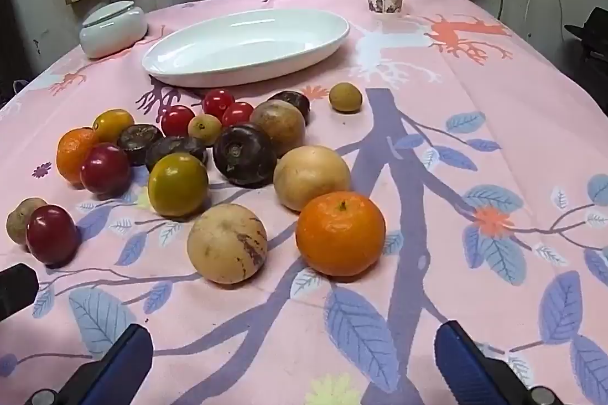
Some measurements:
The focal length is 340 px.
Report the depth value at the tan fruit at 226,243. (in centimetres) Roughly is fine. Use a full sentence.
In this image, the depth of the tan fruit at 226,243 is roughly 16 cm.
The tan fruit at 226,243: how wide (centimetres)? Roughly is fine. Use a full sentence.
In reality, the tan fruit at 226,243 is 4 cm wide.
